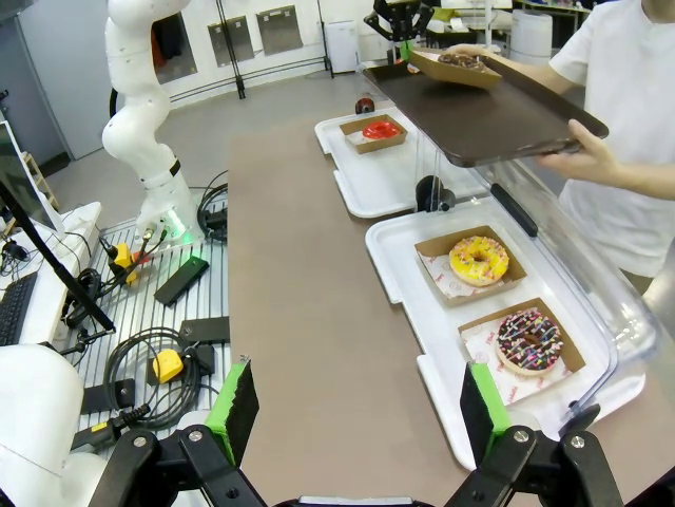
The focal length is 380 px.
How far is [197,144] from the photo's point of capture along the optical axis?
314.4cm

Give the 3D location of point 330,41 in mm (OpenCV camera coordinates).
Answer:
(-91, -2546, 3918)

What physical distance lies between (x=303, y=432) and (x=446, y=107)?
0.525 metres

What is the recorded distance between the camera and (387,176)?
0.822 metres

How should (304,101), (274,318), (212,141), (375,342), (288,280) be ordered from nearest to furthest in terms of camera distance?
(375,342) → (274,318) → (288,280) → (212,141) → (304,101)

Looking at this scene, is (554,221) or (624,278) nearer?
(624,278)

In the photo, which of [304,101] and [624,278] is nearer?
[624,278]

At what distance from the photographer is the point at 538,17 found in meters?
2.479

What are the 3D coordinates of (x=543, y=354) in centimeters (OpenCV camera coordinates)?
(26.8, 12.0, 44.0)

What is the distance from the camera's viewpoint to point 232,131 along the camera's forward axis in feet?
10.497

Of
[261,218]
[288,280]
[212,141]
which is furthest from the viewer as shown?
[212,141]

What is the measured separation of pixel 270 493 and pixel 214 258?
656 mm

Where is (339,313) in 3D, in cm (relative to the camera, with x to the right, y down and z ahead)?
(0.1, 7.9, 59.1)

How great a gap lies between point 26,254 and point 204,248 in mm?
669

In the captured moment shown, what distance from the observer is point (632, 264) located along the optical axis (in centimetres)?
63.3

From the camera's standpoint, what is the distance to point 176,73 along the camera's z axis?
12.468 ft

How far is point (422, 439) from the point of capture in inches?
17.05

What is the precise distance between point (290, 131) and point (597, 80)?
32.17 inches

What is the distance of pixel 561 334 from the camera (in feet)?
1.511

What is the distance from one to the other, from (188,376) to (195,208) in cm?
52.5

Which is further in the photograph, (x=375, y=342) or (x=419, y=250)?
(x=419, y=250)

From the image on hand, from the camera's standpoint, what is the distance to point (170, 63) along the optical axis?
12.109 ft

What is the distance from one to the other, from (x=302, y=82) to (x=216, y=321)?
3813 millimetres
